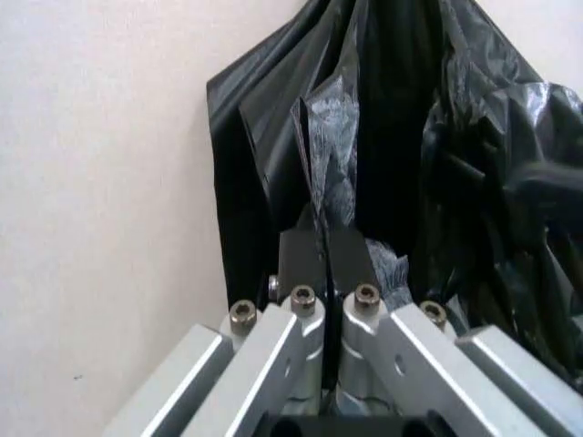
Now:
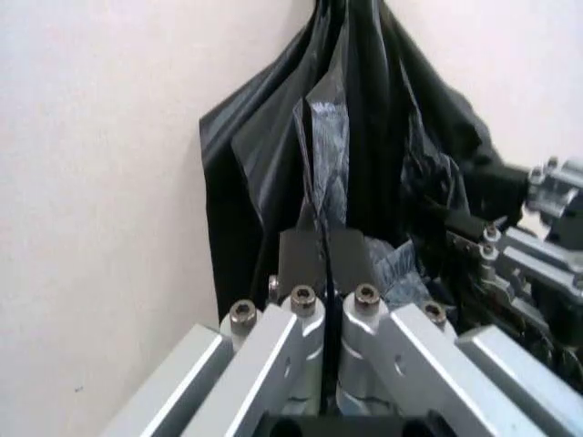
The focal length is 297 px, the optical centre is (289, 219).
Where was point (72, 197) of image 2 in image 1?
[67, 176]
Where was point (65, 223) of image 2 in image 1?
[61, 207]
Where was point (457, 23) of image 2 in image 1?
out of view
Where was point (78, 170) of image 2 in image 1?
[73, 145]
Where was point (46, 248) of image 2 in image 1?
[41, 235]
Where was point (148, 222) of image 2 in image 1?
[154, 203]
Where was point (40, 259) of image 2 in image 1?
[35, 248]
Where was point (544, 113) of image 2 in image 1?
out of view
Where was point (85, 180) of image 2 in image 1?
[81, 156]
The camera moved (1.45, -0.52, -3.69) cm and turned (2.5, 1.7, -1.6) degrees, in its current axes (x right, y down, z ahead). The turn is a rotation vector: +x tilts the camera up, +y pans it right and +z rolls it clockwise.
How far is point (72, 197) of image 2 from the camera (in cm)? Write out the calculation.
In image 1: (67, 176)
Lens distortion: small, but non-square pixels can throw off triangulation
Estimated depth ≈ 25.5 cm
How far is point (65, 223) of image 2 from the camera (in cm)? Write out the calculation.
In image 1: (61, 207)
Lens distortion: small
With the camera's turn undone = (61, 207) rotated by (-2.5, -1.7, 1.6) degrees = (47, 213)
Shift in x = 47 - 65 = -18 px
Pixels from centre = 47 - 289 = -242 px
Depth = (focal length · move right - pixels from centre · move ahead) / shift = (297 · 1.45 - (-242) · (-3.69)) / (-18) = (430.65 - 892.98) / (-18) = -462.33 / (-18) = 25.7 cm
